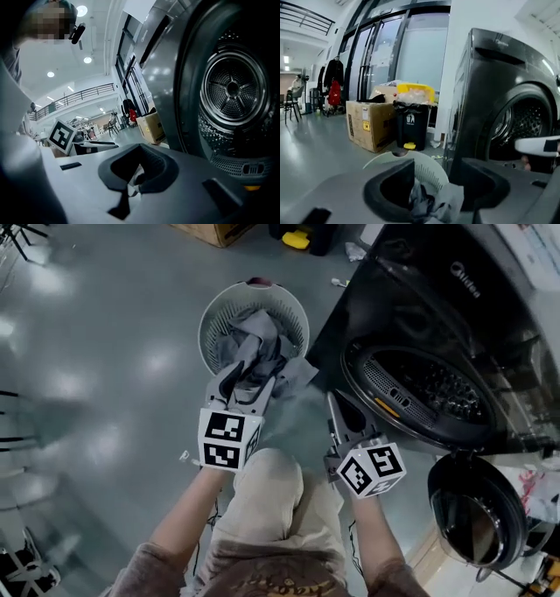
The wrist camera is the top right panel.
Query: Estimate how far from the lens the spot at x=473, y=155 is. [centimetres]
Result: approximately 23.4cm
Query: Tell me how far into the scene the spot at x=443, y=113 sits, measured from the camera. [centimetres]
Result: approximately 109.7cm
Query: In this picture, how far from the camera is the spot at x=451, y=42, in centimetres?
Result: approximately 94.8cm
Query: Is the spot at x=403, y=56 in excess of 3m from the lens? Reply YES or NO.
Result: NO
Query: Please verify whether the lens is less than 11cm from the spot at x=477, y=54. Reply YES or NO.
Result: NO
